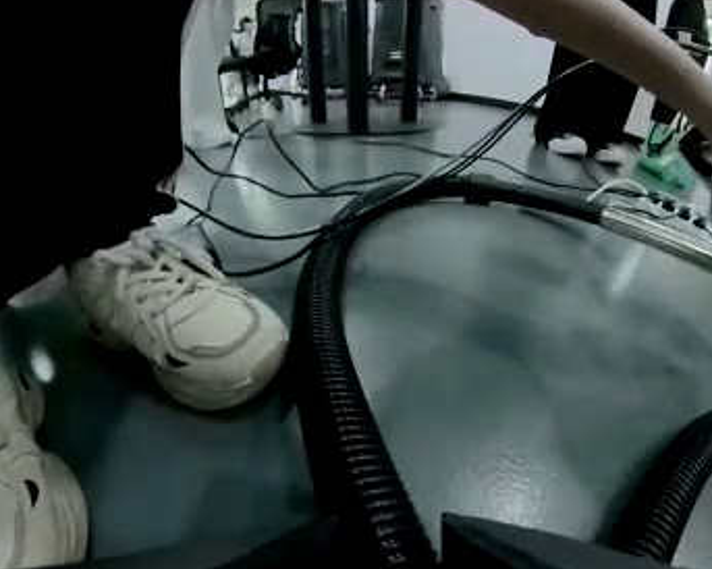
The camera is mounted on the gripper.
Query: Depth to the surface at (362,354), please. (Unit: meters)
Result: I'd estimate 0.250 meters.
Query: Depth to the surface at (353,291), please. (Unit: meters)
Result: I'd estimate 0.321 meters.
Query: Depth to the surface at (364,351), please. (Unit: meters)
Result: I'd estimate 0.252 meters.
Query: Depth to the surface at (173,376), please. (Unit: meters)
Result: I'd estimate 0.194 meters.
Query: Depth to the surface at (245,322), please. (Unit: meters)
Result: I'd estimate 0.206 meters.
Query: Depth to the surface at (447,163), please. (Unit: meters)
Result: I'd estimate 0.765 meters.
